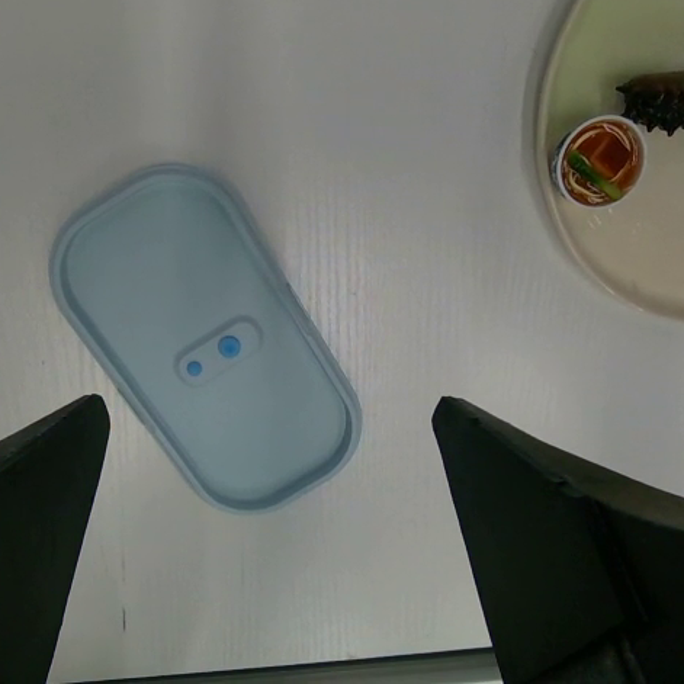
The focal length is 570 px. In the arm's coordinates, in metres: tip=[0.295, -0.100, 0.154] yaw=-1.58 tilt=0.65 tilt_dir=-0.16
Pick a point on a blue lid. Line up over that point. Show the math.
Blue lid: at (205, 355)
Spot straight below the gripper: (245, 317)
Offset right in the image ≈ -0.021 m
Offset up in the image ≈ -0.019 m
Image right, in the arm's axes = (cos(yaw), sin(yaw)) = (cos(-1.58), sin(-1.58)) = (-0.009, -1.000)
Image up, in the arm's axes = (-sin(yaw), cos(yaw)) = (1.000, -0.009)
Move = offset right · image right + offset up · image up = -0.021 · (-0.009, -1.000) + (-0.019) · (1.000, -0.009) = (-0.019, 0.021) m
Target = tip + move = (0.295, -0.100) + (-0.019, 0.021) = (0.276, -0.079) m
Distance to move = √((-0.019)² + 0.021²) = 0.028 m
Already lined up (within 0.02 m)? 0.028 ≥ 0.02, so no
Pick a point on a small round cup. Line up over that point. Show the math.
Small round cup: at (601, 160)
Spot straight below the gripper: (245, 317)
Offset right in the image ≈ 0.164 m
Offset up in the image ≈ 0.078 m
Image right, in the arm's axes = (cos(yaw), sin(yaw)) = (cos(-1.58), sin(-1.58)) = (-0.009, -1.000)
Image up, in the arm's axes = (-sin(yaw), cos(yaw)) = (1.000, -0.009)
Move = offset right · image right + offset up · image up = 0.164 · (-0.009, -1.000) + 0.078 · (1.000, -0.009) = (0.077, -0.165) m
Target = tip + move = (0.295, -0.100) + (0.077, -0.165) = (0.372, -0.265) m
Distance to move = √(0.077² + (-0.165)²) = 0.182 m
Already lined up (within 0.02 m)? 0.182 ≥ 0.02, so no
